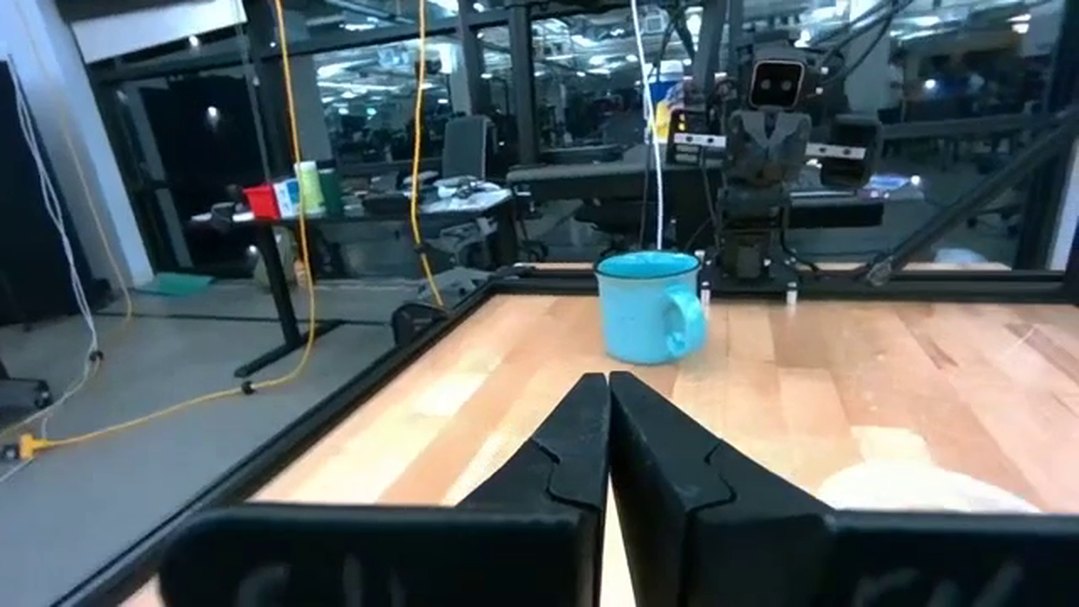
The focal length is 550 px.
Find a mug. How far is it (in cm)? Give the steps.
Location: (649, 304)
Opposite edges: (602, 311), (700, 302)
Apparent span = √((700 − 602)² + (311 − 302)²) = 98 px
Real span ≈ 9.7 cm
Distance from the camera = focal length × real span ÷ apparent span = 550 × 9.7 ÷ 98 = 54.4 cm
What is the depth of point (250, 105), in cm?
363.1
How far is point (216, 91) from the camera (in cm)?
365.0
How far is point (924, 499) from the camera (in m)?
0.286
